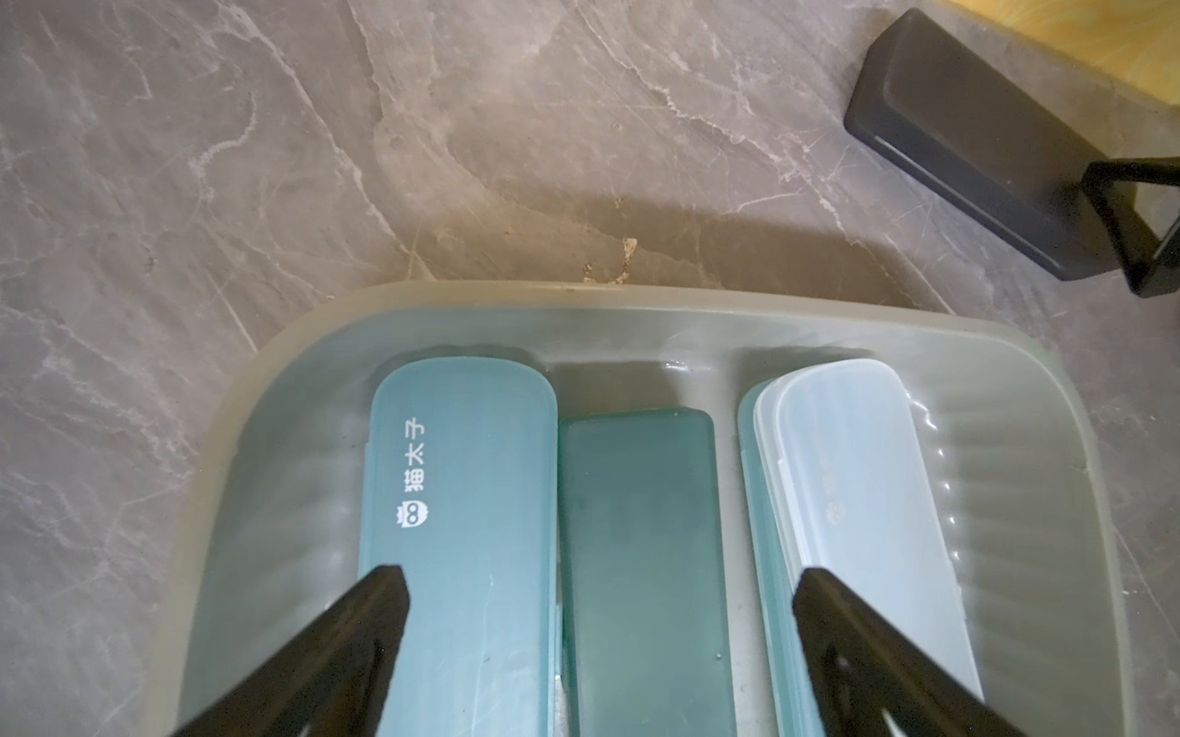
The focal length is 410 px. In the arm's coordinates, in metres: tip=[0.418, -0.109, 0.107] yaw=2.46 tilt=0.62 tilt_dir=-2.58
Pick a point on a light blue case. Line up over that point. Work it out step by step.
Light blue case: pixel (461, 520)
Where the gripper would land: (551, 511)
Error right in the picture ≈ -0.036 m
Error up in the picture ≈ -0.001 m
Picture right, in the arm's axes = (cos(yaw), sin(yaw)) = (cos(2.46), sin(2.46)) = (-0.777, 0.630)
Picture up, in the arm's axes = (-sin(yaw), cos(yaw)) = (-0.630, -0.777)
Move = error right · picture right + error up · picture up = -0.036 · (-0.777, 0.630) + (-0.001) · (-0.630, -0.777) = (0.029, -0.022) m
Goal = tip + move = (0.418, -0.109) + (0.029, -0.022) = (0.447, -0.131) m
Length of the move = √(0.029² + (-0.022)²) = 0.036 m
Lined up already (within 0.02 m)? 0.036 ≥ 0.02, so no
